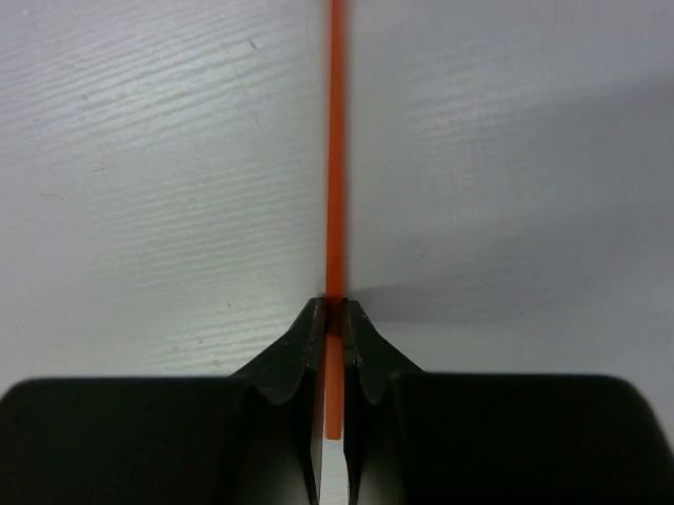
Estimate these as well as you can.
What is the depth value of the point at (58, 285)? 16 cm.
Report the depth value at the orange chopstick at (335, 158). 13 cm.
Please tell me the depth of the point at (79, 34) as seen from the camera. 13 cm.
What's the depth of the point at (437, 31) in this frame? 12 cm.
How far off is the point at (611, 273) from whoever took this picture? 14 cm.
Kindly provide the distance between the orange chopstick at (335, 158) and the point at (278, 194). 2 cm.
Depth of the point at (660, 310) from the viewer? 14 cm.
